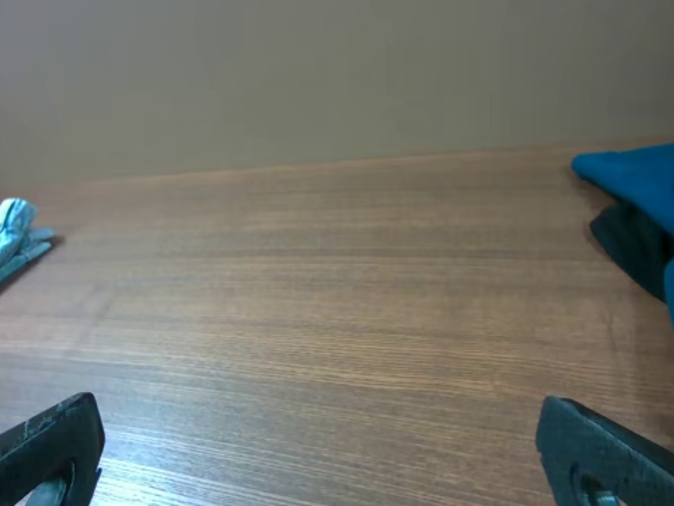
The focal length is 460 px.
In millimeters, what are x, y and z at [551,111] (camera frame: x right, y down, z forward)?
(253, -167, 540)

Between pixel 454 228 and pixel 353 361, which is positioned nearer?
pixel 353 361

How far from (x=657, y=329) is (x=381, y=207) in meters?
0.286

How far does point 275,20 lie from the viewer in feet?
1.800

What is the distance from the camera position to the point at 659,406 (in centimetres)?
26.7

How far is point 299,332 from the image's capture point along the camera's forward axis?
37.3 centimetres

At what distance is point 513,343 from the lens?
1.066 feet

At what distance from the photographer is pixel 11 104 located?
2.360ft

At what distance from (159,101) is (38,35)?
7.54 inches

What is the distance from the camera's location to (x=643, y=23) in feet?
1.532

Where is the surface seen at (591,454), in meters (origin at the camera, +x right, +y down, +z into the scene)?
(0.044, 0.035, 0.078)

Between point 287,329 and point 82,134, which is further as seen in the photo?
point 82,134

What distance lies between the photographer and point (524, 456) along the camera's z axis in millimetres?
257

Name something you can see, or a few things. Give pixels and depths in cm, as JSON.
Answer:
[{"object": "cloth", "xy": [650, 167], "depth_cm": 43.6}]

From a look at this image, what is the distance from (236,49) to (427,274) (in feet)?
1.286

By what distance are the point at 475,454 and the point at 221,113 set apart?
0.549 m

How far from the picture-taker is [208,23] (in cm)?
56.9

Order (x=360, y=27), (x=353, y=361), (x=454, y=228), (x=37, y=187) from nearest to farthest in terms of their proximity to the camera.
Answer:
1. (x=353, y=361)
2. (x=454, y=228)
3. (x=360, y=27)
4. (x=37, y=187)
